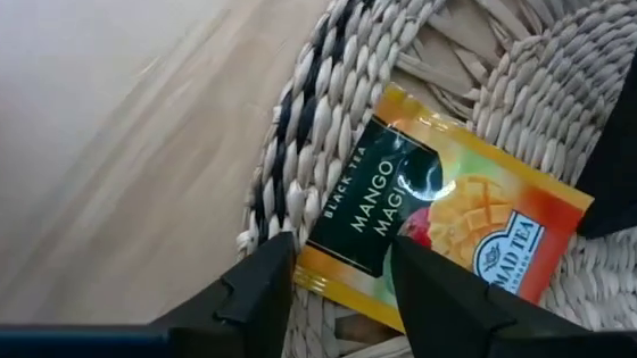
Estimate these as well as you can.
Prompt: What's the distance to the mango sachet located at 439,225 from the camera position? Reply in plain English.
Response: The depth is 11.8 centimetres.

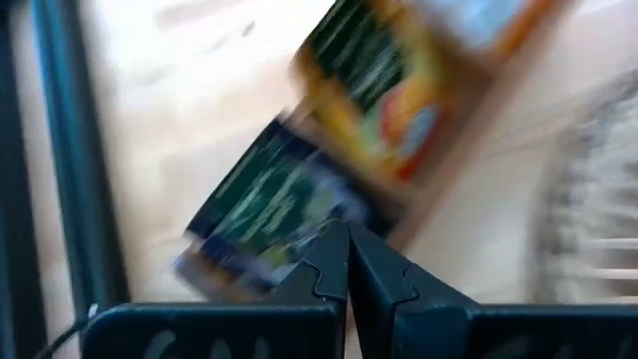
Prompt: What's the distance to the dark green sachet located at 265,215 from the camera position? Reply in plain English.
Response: The depth is 13.8 centimetres.

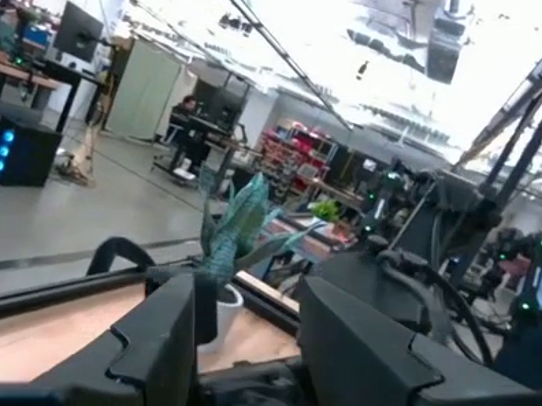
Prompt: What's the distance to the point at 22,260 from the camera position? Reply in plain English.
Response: The depth is 230.7 centimetres.

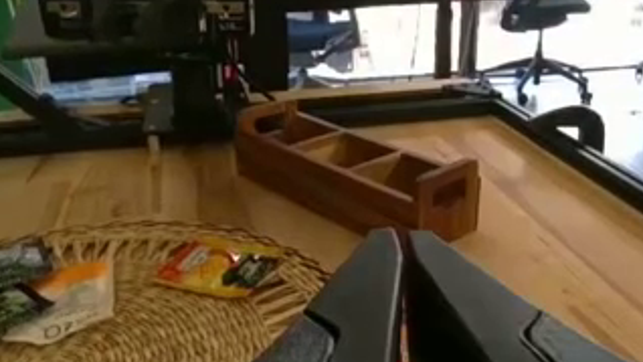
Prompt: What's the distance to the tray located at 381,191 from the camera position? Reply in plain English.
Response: The depth is 50.4 centimetres.

